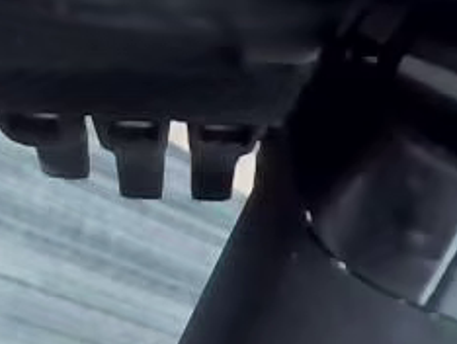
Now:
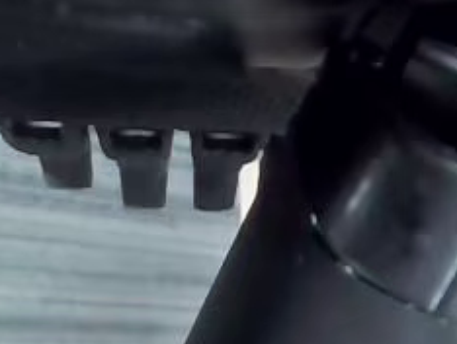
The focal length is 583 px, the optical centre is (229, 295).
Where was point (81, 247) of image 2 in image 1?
[136, 325]
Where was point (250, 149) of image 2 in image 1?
on the gripper
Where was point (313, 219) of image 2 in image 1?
on the gripper
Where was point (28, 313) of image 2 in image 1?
out of view
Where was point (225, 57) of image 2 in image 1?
on the gripper
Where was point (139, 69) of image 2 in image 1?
on the gripper
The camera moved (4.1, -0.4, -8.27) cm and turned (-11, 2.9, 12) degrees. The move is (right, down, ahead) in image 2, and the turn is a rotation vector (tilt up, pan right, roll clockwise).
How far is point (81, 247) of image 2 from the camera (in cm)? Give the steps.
Same point in image 1: (136, 325)
Lens distortion: small
Without the rotation = (136, 325) rotated by (11, -2.9, -12) degrees = (102, 235)
Shift in x = 102 - 81 = 21 px
Pixels from centre = 102 - 229 = -127 px
Depth = (focal length * move right - pixels from centre * move ahead) / shift = (583 * 4.1 - (-127) * (-8.27)) / 21 = (2390.3 - 1050.29) / 21 = 1340.01 / 21 = 63.8 cm
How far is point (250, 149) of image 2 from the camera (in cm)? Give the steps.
Same point in image 1: it moves with the camera, so can't triangulate
Estimated depth: about 11.9 cm
